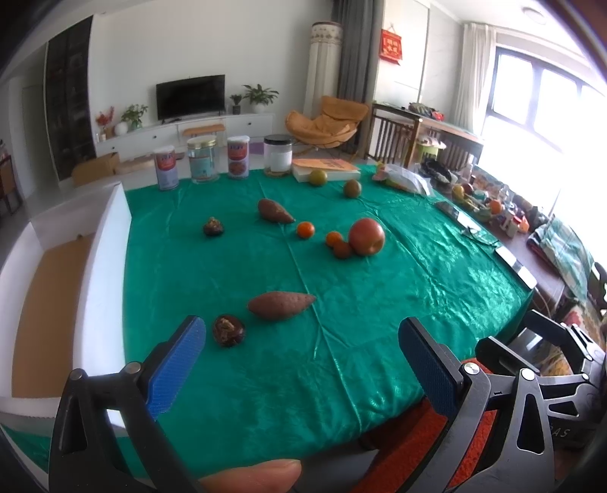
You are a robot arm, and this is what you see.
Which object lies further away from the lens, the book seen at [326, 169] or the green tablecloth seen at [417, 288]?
the book
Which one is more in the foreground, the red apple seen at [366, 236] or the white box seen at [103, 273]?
the white box
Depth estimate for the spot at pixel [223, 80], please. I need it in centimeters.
~215.4 cm
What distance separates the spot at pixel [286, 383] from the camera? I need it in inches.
~9.3 in
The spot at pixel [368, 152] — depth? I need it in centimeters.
~242.4 cm
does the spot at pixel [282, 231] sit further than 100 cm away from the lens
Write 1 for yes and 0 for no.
0
